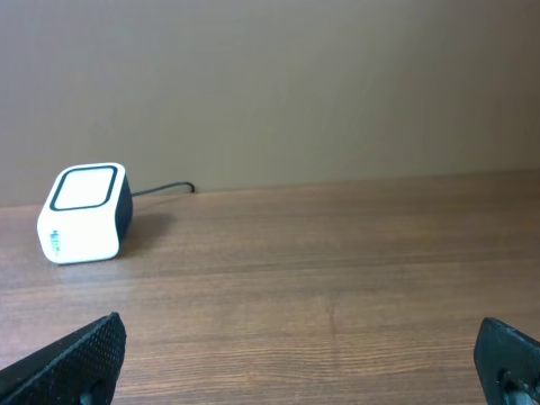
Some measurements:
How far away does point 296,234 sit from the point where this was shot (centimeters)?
It's about 48.6 centimeters away.
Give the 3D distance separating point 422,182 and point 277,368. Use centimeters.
My estimate is 42.8 centimeters.
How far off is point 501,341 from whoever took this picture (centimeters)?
Point 501,341 sits about 7.9 centimeters away.
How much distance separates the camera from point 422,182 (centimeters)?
Roughly 60.0 centimeters from the viewpoint.
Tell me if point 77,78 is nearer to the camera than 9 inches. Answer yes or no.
no
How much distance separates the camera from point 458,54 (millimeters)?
I'd estimate 535 millimeters.
